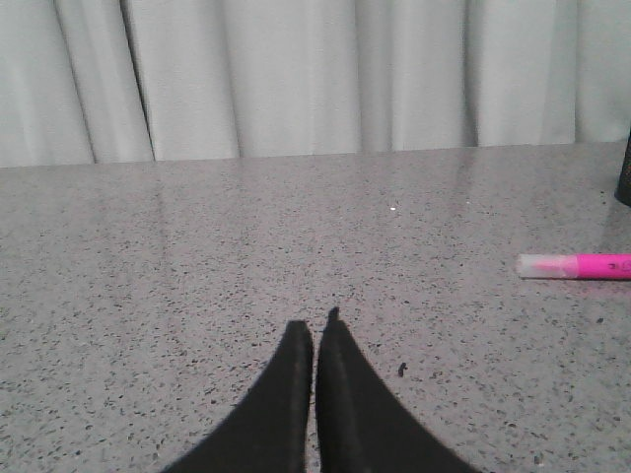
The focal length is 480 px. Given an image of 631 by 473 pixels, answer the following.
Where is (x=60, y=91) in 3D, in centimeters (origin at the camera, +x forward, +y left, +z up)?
(58.1, 30.2, 14.9)

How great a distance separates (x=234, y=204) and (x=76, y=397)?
259 mm

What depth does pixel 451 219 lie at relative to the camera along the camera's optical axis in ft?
1.38

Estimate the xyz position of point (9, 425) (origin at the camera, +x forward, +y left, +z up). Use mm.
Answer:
(220, 138, -94)

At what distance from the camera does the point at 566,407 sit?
8.62 inches

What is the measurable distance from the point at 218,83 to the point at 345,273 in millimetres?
356

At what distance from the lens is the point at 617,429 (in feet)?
0.68

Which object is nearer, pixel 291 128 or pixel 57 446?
pixel 57 446

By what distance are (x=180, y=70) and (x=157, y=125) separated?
2.94 inches

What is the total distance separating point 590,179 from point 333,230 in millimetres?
288

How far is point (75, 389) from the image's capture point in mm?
240

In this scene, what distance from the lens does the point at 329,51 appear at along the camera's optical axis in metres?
0.57

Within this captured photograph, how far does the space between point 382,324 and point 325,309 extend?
0.04m

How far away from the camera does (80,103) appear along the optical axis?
598 mm

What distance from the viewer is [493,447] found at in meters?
0.20

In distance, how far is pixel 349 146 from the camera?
0.63 meters

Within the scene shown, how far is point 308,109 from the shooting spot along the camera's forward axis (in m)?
0.61

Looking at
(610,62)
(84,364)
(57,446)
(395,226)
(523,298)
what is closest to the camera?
(57,446)

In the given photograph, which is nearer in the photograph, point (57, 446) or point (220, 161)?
point (57, 446)

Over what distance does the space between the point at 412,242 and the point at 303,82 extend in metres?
0.31

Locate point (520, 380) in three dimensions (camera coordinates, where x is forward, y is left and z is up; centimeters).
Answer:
(23.6, -9.8, -7.9)

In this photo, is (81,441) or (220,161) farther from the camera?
(220,161)

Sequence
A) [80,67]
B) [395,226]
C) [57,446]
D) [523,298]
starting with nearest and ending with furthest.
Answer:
1. [57,446]
2. [523,298]
3. [395,226]
4. [80,67]
